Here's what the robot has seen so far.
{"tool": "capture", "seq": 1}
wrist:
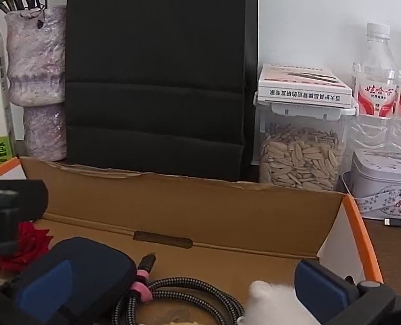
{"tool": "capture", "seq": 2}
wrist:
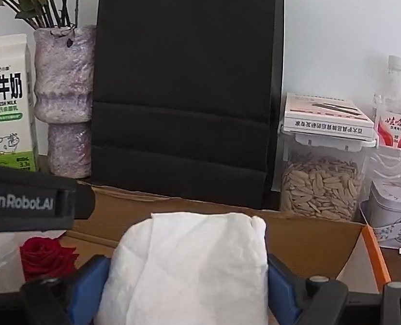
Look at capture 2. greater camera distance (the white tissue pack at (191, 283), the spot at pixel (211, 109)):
The spot at pixel (211, 109)
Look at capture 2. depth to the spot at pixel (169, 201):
33.0 centimetres
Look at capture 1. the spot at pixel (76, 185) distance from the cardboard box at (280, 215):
19.7 centimetres
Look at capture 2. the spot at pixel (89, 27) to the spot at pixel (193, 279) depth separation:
36.5 centimetres
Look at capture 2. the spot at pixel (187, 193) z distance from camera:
48.0 centimetres
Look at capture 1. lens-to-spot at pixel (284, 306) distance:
19.3 centimetres
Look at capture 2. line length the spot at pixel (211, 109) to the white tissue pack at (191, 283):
34.4 centimetres
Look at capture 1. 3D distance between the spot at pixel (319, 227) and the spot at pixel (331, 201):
2.7 centimetres
